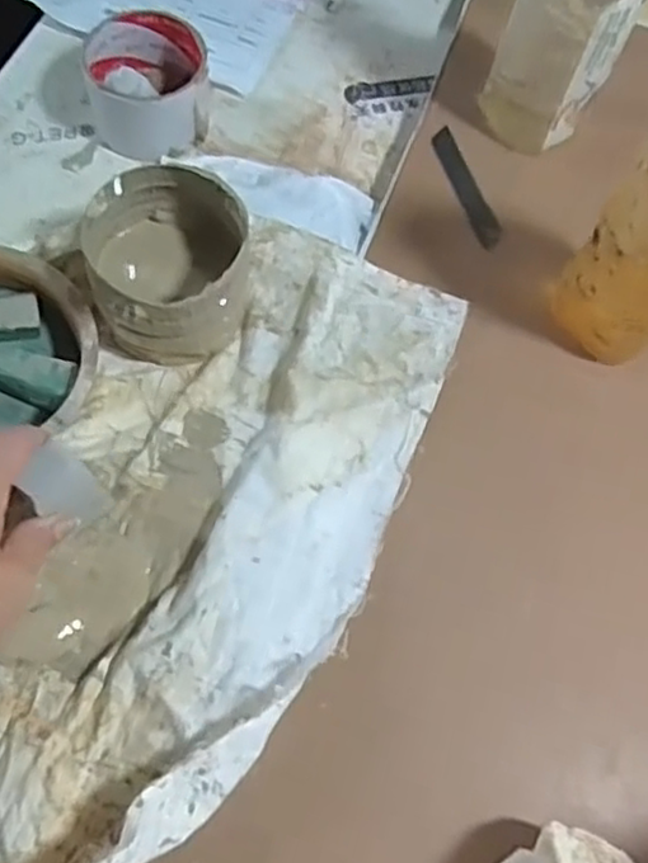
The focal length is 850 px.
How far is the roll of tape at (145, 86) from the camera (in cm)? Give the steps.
Opposite edges: (145, 10), (145, 161)
Real size: about 10.0 cm
Apparent size = 161 - 10 = 151 px
Distance from the camera = focal length * real size / apparent size = 850 * 10.0 / 151 = 56.3 cm
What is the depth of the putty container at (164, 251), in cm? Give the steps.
Opposite edges: (164, 162), (164, 364)
Real size: about 11.4 cm
Apparent size = 364 - 162 = 202 px
Distance from the camera = focal length * real size / apparent size = 850 * 11.4 / 202 = 48.0 cm
